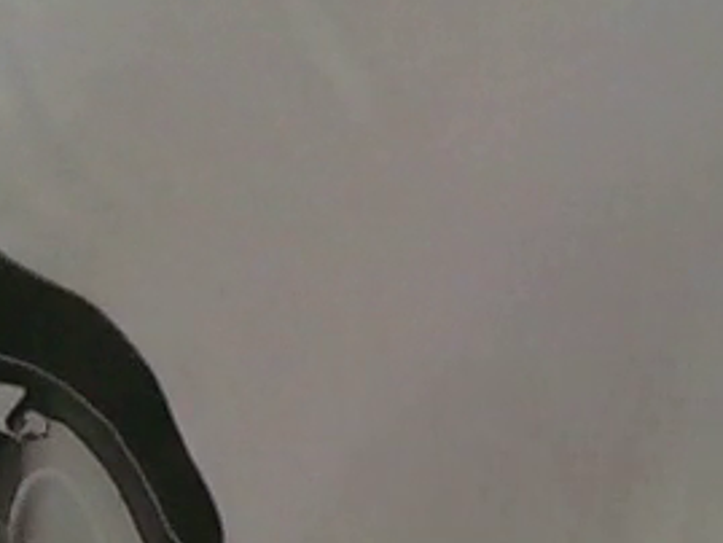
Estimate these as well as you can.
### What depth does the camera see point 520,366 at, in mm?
151 mm from the camera.

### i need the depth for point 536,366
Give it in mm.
It's 150 mm away.

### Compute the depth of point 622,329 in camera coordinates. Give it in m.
About 0.150 m from the camera.

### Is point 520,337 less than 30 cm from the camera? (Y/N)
Y

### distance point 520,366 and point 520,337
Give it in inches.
Just about 0.2 in.

